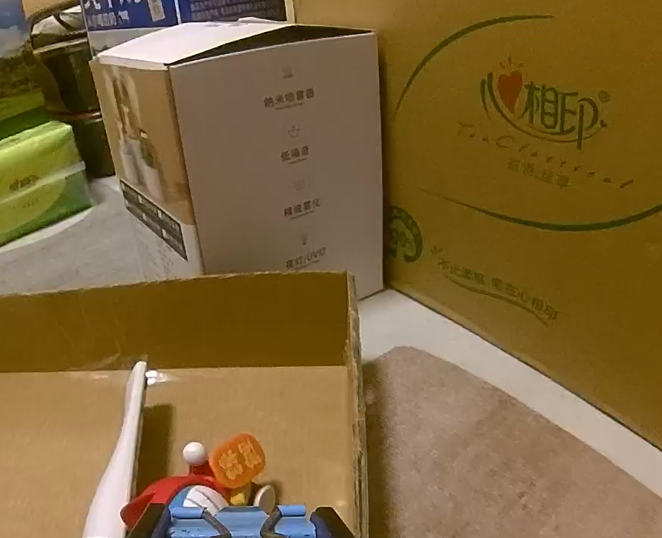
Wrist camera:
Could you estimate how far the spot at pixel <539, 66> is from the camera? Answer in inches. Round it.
10 inches
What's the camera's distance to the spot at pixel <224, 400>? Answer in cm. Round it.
31 centimetres
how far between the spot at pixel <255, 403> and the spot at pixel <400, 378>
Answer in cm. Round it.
8 centimetres
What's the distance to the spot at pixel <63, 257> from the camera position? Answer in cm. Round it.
48 centimetres
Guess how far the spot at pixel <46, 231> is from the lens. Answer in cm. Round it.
53 centimetres
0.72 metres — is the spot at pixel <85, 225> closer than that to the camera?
Yes
